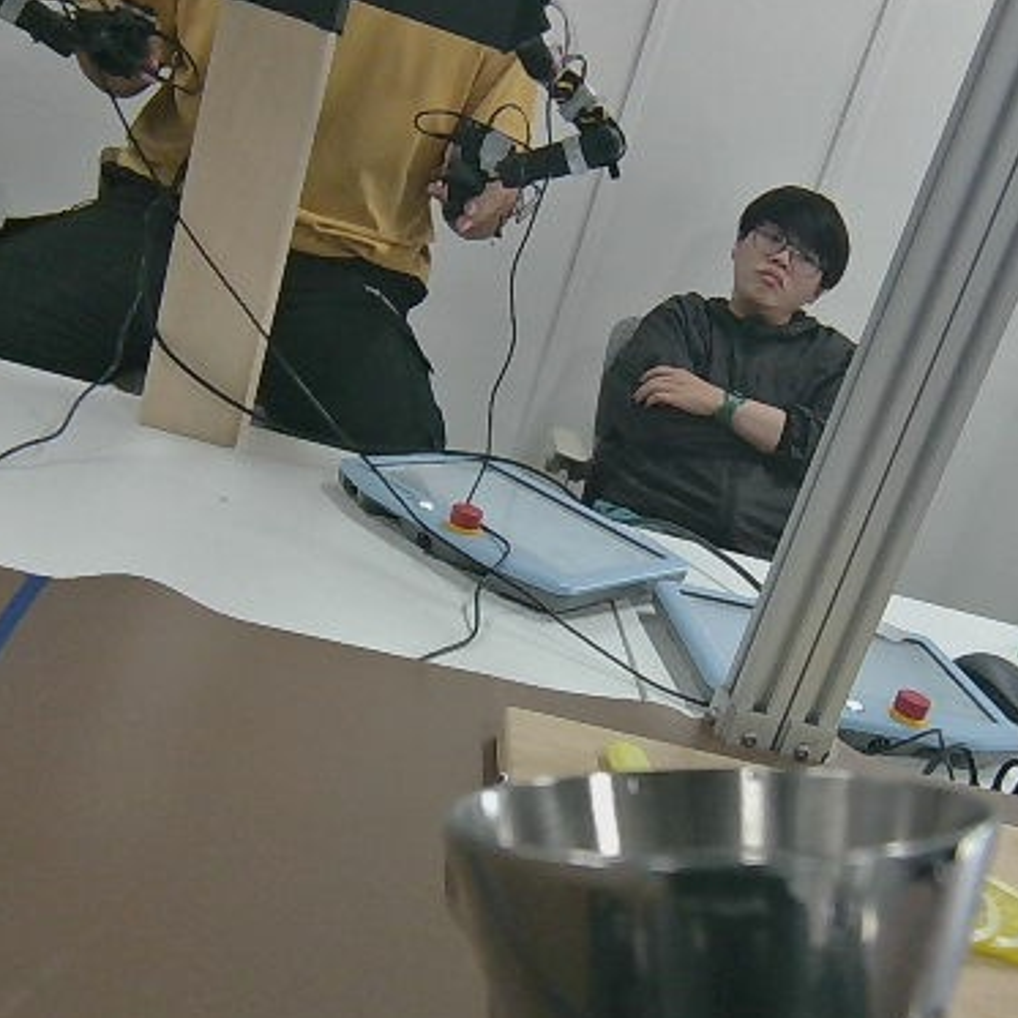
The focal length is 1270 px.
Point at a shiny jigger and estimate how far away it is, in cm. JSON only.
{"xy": [721, 951], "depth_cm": 14.1}
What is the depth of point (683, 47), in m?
2.381
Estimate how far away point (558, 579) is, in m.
1.084
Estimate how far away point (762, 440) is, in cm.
209.5
